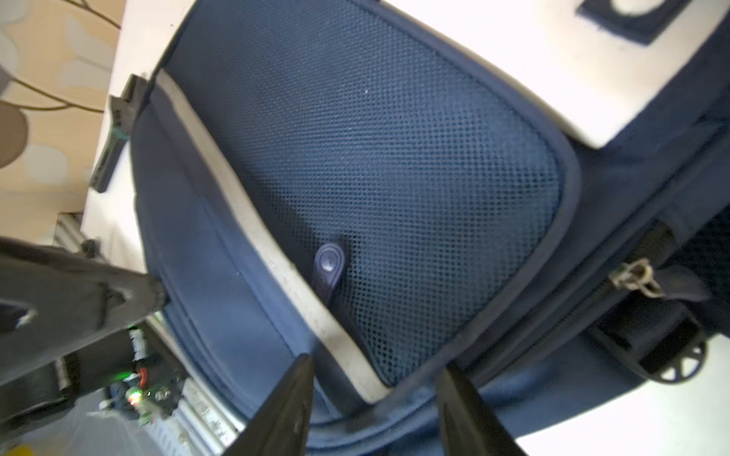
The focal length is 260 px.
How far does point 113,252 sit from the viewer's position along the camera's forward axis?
1.272ft

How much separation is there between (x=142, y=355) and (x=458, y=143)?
1.446 ft

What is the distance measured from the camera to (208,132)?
14.8 centimetres

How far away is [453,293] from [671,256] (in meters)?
0.08

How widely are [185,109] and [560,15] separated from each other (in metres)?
0.19

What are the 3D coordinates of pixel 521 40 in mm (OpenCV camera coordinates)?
(56, -64, 96)

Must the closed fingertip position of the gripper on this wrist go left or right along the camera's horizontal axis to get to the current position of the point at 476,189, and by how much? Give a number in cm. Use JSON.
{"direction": "right", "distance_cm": 3.7}

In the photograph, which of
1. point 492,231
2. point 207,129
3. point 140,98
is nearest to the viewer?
point 492,231

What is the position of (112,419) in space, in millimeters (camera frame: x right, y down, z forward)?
(-369, 262, 363)

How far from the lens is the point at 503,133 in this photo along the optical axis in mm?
85

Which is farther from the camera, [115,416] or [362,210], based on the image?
[115,416]

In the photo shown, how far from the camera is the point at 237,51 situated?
0.483ft

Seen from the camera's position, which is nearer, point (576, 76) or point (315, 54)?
point (576, 76)

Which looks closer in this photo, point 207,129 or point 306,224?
point 306,224

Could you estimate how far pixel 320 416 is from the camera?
0.312 ft

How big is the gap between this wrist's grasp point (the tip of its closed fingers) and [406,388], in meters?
0.01

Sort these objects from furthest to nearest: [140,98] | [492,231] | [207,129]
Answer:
[140,98]
[207,129]
[492,231]

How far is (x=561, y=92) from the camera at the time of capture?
8.8 cm

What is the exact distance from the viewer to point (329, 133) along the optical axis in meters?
0.11

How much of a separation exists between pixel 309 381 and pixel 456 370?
5.0 centimetres

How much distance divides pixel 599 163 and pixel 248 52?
0.17m

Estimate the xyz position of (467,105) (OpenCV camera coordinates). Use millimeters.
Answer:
(34, -39, 91)

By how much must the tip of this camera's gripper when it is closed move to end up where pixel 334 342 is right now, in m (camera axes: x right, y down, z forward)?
(-0.013, -0.008, 0.003)

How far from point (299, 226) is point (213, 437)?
0.33 metres

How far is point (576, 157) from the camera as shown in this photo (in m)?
0.08

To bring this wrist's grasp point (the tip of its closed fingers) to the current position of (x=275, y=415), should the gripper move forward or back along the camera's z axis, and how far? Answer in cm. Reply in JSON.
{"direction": "back", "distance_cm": 2.9}

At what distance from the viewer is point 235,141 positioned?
138mm
